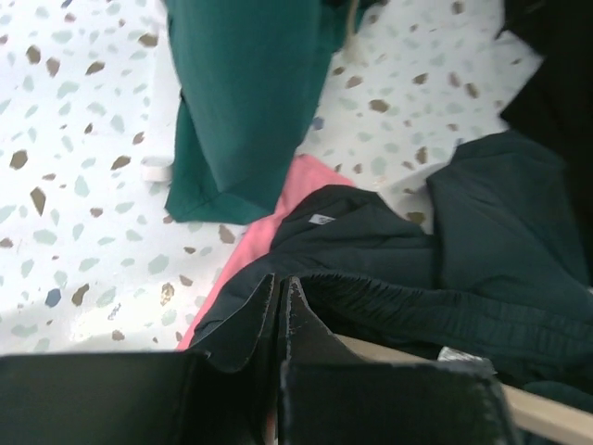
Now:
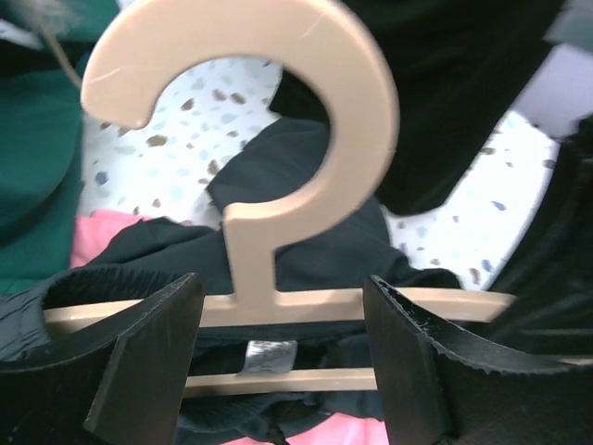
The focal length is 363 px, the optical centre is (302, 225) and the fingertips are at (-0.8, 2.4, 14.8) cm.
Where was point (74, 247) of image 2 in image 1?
[283, 187]
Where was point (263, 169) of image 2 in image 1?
[493, 194]
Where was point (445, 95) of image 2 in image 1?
out of view
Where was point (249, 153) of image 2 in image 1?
[479, 165]
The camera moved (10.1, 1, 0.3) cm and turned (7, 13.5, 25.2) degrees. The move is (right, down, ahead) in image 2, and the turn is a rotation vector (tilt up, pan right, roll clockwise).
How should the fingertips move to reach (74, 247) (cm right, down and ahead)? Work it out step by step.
Same point in image 1: (283, 187)
Lens distortion: small
Corrected for the turn = (283, 187) rotated by (-7, -13.5, -25.2) degrees = (192, 261)
Shift in x = 192 − 74 = 118 px
Pixels from centre = 192 − 302 = -110 px
Depth = (focal length × move right − pixels from centre × move ahead) / shift = (363 × 10.1 − (-110) × 0.3) / 118 = (3666.3 − (-33)) / 118 = 3699.3 / 118 = 31.4 cm
Right of the camera ≈ -20.0 cm
Down from the camera ≈ 1.9 cm
Offset = (right, down, depth) − fingertips = (-20.0, 1.9, 31.4) − (-0.8, 2.4, 14.8) = (-19.2, -0.5, 16.6) cm
Would the fingertips close on that exact spot? no
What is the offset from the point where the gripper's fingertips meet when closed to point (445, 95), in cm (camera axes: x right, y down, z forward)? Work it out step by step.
Same point in image 1: out of view, so can't triangulate
Estimated depth ≈ 31.0 cm
Right of the camera = (x − centre x) × depth / focal length = (445 − 302) × 31.0 / 363 = 12.2 cm
Down from the camera = (y − centre y) × depth / focal length = (95 − 225) × 31.0 / 363 = -11.1 cm
Offset = (right, down, depth) − fingertips = (12.2, -11.1, 31.0) − (-0.8, 2.4, 14.8) = (13.0, -13.5, 16.2) cm
Would the fingertips close on that exact spot? no
